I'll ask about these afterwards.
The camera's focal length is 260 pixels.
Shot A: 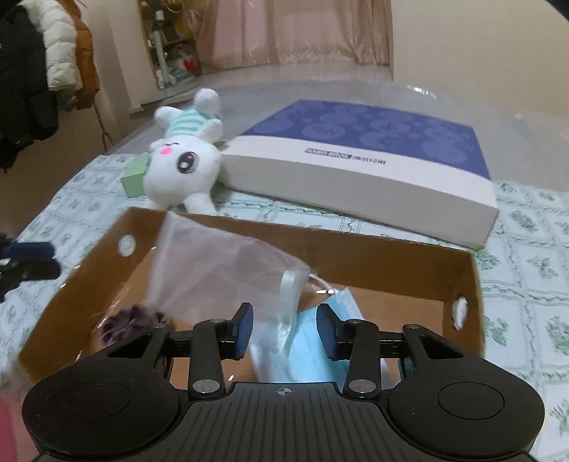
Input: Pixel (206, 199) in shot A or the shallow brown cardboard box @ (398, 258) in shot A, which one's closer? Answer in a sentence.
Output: Of the shallow brown cardboard box @ (398, 258) in shot A and pixel (206, 199) in shot A, the one in front from the camera's view is the shallow brown cardboard box @ (398, 258) in shot A.
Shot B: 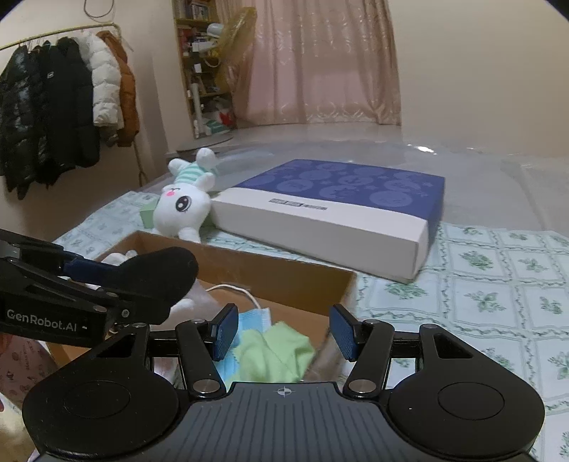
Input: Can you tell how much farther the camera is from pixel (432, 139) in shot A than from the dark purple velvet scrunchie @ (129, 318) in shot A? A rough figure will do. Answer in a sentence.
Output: The depth of pixel (432, 139) in shot A exceeds that of the dark purple velvet scrunchie @ (129, 318) in shot A by 10 centimetres.
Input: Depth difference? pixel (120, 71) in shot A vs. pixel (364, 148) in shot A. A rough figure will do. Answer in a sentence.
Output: Compared with pixel (364, 148) in shot A, pixel (120, 71) in shot A is farther from the lens by 81 centimetres.
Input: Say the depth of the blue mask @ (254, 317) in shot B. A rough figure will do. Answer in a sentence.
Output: The image puts the blue mask @ (254, 317) in shot B at a depth of 27 centimetres.
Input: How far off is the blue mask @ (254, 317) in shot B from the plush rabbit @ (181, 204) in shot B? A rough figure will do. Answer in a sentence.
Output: A string stretched from the plush rabbit @ (181, 204) in shot B to the blue mask @ (254, 317) in shot B would measure 24 centimetres.
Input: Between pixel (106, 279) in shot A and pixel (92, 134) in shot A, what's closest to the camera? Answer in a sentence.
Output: Between pixel (106, 279) in shot A and pixel (92, 134) in shot A, the one that comes first in depth is pixel (106, 279) in shot A.
